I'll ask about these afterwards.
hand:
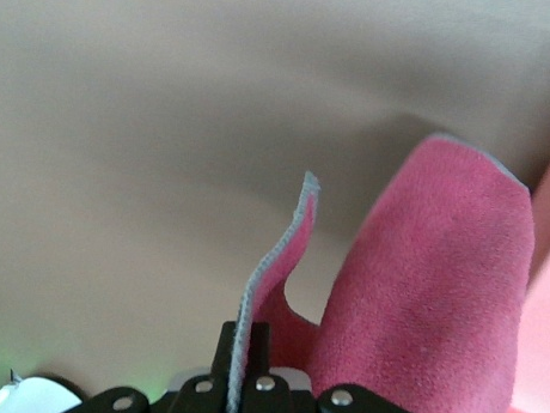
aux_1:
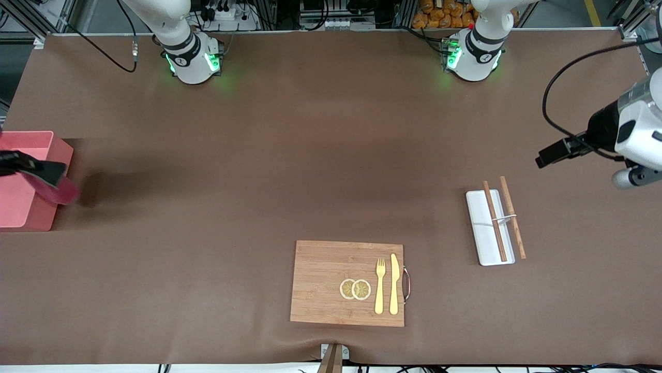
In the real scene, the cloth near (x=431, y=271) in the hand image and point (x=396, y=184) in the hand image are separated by 0.073 m, point to point.
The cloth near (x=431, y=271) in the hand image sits 0.204 m from the camera.
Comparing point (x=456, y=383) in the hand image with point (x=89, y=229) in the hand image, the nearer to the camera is point (x=456, y=383) in the hand image.
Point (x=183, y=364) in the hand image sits 0.539 m from the camera.
